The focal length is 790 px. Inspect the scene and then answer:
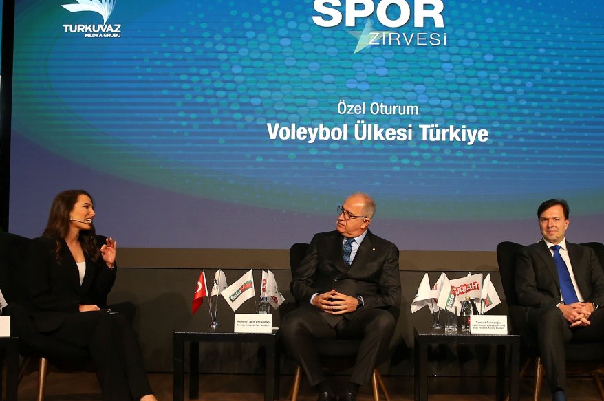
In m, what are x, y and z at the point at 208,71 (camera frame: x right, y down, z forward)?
(-0.66, -0.91, 5.69)

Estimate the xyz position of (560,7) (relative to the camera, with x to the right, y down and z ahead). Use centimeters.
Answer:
(183, -136, 555)

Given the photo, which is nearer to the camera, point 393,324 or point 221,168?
point 393,324

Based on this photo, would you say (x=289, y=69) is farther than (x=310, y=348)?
Yes

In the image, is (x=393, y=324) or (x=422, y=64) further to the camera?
(x=422, y=64)

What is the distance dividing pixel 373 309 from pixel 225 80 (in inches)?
86.6

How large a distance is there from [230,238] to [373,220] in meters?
1.01

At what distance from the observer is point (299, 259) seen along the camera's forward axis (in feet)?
15.9

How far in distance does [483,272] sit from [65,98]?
3195 millimetres

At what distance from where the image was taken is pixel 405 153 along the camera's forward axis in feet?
18.1

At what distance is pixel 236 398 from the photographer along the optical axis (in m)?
4.62

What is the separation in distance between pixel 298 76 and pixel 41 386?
9.11 ft

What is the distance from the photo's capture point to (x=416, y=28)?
5581mm

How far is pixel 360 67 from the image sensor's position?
5.60 meters

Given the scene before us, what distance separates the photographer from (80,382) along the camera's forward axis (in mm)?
5190

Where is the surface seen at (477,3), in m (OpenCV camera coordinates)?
(1.25, -1.39, 5.58)

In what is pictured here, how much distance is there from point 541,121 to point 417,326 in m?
1.69

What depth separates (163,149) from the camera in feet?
18.6

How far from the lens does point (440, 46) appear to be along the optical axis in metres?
5.56

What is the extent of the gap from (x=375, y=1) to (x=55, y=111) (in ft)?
7.85

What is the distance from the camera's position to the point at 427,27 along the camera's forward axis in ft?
18.3
